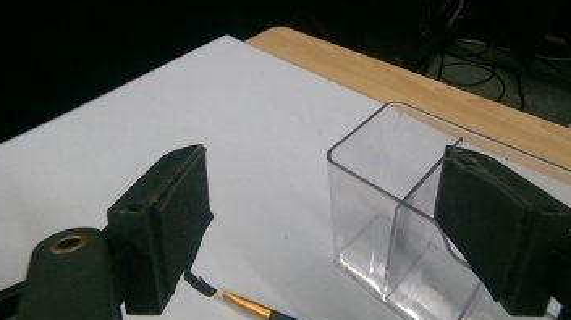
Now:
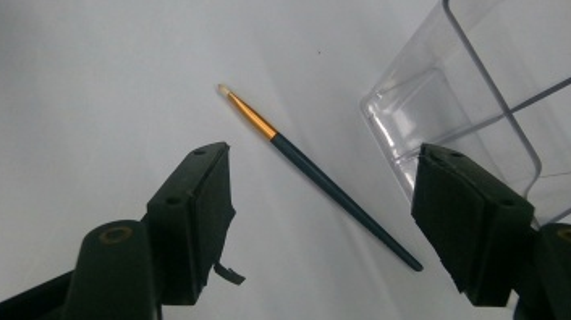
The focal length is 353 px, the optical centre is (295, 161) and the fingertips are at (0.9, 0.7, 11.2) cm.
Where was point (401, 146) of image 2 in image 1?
[384, 284]
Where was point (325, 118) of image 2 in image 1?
[309, 284]
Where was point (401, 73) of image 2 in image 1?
[351, 226]
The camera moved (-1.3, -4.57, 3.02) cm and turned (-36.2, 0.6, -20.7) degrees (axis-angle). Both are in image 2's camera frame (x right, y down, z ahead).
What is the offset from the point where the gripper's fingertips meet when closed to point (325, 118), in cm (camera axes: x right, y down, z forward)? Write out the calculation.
Same point in image 1: (309, 284)
Lens distortion: small
Corrected for the turn = (309, 284) rotated by (36.2, -0.6, 20.7) degrees = (302, 54)
Disparity in y = 54 - 118 = -64 px
Pixels from centre = 54 - 161 = -107 px
Depth = (focal length · move down - pixels from centre · move ahead) / disparity = (353 · (-4.57) - (-107) · 3.02) / (-64) = (-1613.21 - (-323.14)) / (-64) = -1290.07 / (-64) = 20.2 cm
Right of the camera = (x - centre x) · depth / focal length = (325 - 295) · 20.2 / 353 = 1.7 cm
Down from the camera = (y - centre y) · depth / focal length = (118 - 161) · 20.2 / 353 = -2.5 cm
From the fingertips = (right, down, depth) - fingertips = (1.7, -2.5, 20.2) - (0.9, 0.7, 11.2) = (0.8, -3.2, 9.0) cm
Between the fingers? no
